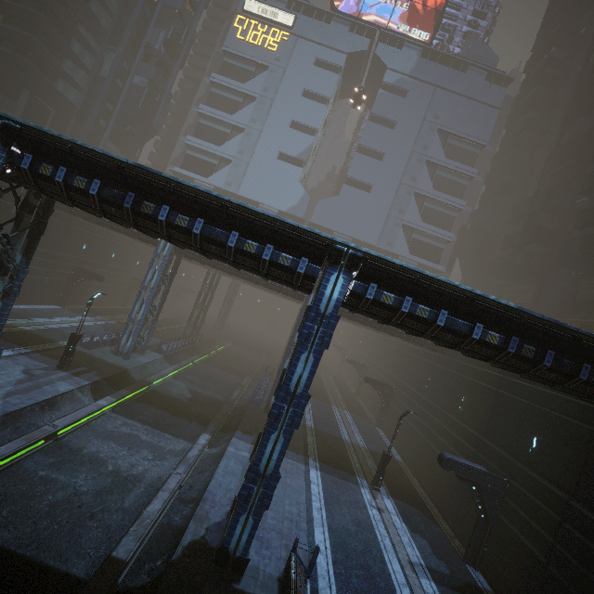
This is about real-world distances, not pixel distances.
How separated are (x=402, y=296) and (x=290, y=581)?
34.7 feet

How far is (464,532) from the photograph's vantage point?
17.4 metres

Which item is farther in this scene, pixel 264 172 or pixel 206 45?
pixel 206 45

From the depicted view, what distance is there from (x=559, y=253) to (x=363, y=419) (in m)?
28.8

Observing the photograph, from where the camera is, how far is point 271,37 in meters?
52.3

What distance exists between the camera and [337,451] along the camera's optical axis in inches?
918

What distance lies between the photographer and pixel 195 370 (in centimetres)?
3291

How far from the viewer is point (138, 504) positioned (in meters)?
13.0

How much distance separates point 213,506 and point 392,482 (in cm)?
1432

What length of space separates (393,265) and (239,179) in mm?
47052

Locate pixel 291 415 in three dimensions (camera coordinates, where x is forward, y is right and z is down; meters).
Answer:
(10.49, -0.18, 4.18)

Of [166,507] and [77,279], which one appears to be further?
[77,279]

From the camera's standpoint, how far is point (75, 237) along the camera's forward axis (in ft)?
108

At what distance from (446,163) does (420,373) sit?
40169mm

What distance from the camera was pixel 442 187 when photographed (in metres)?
52.1

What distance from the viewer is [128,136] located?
4950 cm

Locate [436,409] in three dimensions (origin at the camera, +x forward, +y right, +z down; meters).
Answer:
(24.34, 11.45, 9.24)

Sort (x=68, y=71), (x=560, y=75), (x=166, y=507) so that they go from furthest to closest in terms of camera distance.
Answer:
(x=560, y=75), (x=68, y=71), (x=166, y=507)

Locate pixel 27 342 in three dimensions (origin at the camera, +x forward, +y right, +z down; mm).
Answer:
(21812, -19802, 3374)

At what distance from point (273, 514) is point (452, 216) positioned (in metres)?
53.2

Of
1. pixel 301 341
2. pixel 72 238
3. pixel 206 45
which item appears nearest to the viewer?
pixel 301 341

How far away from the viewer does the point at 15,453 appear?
12.5 meters
